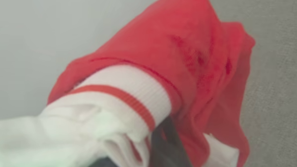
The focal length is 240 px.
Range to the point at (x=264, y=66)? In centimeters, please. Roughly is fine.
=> 34 centimeters.
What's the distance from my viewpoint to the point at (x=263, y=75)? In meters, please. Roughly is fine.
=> 0.33 meters.
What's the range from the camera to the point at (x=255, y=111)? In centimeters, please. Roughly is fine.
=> 30 centimeters.
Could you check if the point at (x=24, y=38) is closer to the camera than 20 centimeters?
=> No.
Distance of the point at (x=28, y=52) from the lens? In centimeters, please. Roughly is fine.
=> 44 centimeters.
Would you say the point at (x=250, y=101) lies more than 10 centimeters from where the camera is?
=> Yes.
